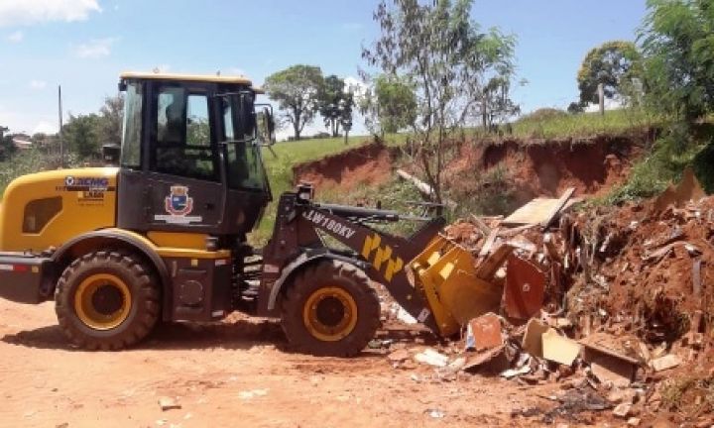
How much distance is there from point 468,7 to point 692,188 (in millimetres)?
7913

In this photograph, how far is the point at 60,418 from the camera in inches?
229

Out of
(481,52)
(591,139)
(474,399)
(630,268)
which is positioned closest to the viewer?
(474,399)

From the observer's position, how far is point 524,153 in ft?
66.2

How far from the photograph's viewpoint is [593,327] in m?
7.27

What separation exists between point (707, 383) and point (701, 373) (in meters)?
0.14

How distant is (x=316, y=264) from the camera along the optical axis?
7.75 meters

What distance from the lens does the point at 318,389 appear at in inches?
252

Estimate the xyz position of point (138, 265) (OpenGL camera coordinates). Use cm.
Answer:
(-230, -54, -788)

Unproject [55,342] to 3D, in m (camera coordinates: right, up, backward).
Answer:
(-3.37, -1.43, -8.34)

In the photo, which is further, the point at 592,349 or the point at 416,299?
the point at 416,299

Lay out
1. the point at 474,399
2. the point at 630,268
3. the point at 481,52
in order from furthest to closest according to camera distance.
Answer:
the point at 481,52, the point at 630,268, the point at 474,399

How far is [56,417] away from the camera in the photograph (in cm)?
584

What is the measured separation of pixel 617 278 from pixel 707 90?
254 inches

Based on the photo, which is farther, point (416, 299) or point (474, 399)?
point (416, 299)

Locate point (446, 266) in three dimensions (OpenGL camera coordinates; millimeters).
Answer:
(947, -549, -7891)

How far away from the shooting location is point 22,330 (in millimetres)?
8977

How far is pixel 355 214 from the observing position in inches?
332

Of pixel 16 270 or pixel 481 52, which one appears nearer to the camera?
pixel 16 270

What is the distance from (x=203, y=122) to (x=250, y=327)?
2553mm

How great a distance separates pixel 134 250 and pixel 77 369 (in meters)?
1.44

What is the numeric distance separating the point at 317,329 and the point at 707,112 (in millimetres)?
8601

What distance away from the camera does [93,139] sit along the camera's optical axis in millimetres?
40719
